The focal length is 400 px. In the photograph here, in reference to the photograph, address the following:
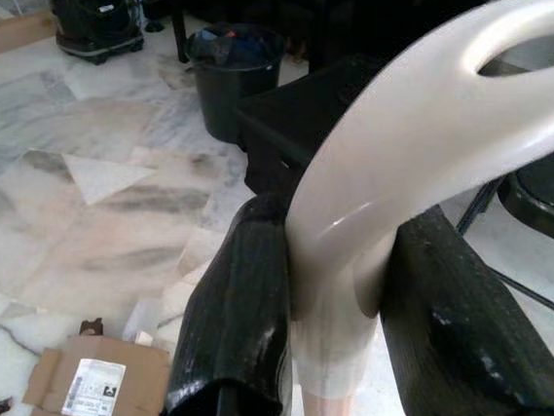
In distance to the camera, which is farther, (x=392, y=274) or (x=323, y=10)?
(x=323, y=10)

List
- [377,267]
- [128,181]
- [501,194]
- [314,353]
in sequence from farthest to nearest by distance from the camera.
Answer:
[128,181], [501,194], [314,353], [377,267]

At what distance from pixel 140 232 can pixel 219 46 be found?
55.3 centimetres

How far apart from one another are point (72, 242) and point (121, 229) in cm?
12.0

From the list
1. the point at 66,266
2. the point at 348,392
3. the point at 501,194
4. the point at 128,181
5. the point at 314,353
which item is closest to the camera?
the point at 314,353

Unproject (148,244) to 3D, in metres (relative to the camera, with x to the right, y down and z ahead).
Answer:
(-0.320, 0.090, 0.972)

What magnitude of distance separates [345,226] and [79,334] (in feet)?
2.842

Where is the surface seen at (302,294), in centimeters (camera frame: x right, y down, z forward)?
(0.5, 1.7, 7.7)

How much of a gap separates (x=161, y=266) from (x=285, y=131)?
1.420ft

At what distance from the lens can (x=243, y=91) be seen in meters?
1.080

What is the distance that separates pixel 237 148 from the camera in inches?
48.36

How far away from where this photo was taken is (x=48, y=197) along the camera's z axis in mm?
1066

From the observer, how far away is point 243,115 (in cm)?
92.5

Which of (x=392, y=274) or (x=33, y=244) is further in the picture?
(x=33, y=244)

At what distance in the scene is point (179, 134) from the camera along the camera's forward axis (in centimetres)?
127.0

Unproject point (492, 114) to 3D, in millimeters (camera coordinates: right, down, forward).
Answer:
(45, -20, 83)

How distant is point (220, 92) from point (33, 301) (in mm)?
700

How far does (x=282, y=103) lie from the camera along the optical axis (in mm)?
965

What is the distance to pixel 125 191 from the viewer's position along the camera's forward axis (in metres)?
1.093

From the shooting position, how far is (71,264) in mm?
927

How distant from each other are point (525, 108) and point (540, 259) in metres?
1.091

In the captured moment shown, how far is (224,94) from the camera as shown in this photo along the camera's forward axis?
1.097 metres

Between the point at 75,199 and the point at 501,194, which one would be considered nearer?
the point at 501,194
